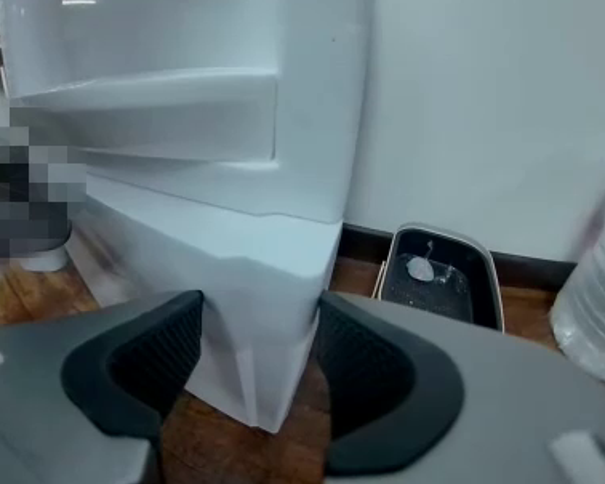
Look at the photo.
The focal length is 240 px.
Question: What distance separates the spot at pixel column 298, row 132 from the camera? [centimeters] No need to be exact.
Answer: 8 cm

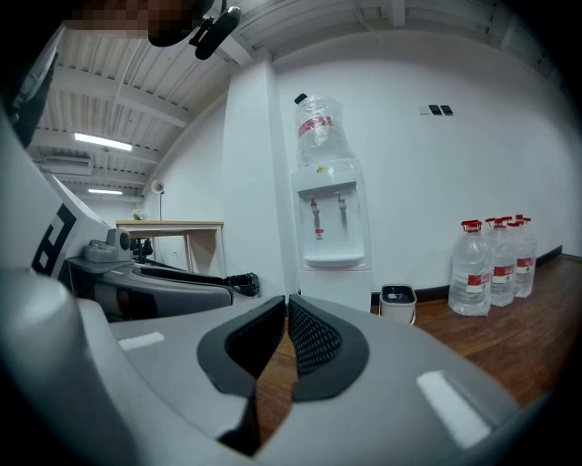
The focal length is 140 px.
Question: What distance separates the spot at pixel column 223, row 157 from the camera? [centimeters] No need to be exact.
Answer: 103 cm

